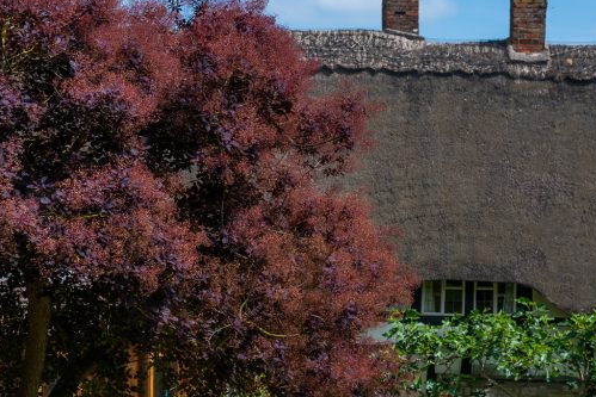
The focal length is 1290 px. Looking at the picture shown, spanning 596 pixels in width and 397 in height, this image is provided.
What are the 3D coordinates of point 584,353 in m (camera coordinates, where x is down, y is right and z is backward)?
(2.48, 4.57, -20.84)

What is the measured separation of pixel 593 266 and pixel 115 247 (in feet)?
54.4

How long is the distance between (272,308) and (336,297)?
0.48 metres

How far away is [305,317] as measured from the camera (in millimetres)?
7605

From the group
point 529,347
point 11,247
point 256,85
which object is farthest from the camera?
point 529,347

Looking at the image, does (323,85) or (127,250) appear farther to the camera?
(323,85)

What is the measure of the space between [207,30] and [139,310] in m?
1.76

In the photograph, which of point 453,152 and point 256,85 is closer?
point 256,85

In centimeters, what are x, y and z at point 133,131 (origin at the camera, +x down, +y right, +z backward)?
(-36, -90, -701)

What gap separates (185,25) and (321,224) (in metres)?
1.48

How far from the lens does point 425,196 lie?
891 inches

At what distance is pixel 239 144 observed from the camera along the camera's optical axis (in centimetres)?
739

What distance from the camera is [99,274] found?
6.51 metres

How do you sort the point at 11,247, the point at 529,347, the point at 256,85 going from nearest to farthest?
the point at 11,247, the point at 256,85, the point at 529,347

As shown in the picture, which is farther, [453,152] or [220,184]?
[453,152]

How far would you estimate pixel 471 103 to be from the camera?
2420 centimetres

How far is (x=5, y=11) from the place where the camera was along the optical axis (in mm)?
6851

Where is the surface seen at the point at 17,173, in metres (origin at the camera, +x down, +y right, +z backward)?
(-0.13, -1.46, -6.66)

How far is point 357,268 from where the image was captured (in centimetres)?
786

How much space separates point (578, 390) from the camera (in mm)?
21061

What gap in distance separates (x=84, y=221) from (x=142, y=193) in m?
0.35

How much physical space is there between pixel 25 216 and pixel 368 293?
7.80ft

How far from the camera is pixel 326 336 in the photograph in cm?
773
